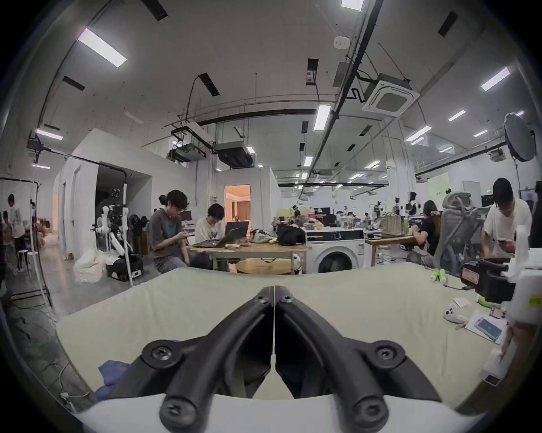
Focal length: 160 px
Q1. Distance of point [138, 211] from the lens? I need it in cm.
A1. 391.5 centimetres

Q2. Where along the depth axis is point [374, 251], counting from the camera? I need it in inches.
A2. 55.0 inches

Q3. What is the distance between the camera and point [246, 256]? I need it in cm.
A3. 133.0 centimetres

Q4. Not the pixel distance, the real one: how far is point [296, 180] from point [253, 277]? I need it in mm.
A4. 8121 millimetres

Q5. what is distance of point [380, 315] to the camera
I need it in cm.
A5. 47.3 centimetres

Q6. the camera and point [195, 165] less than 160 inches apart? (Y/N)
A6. N

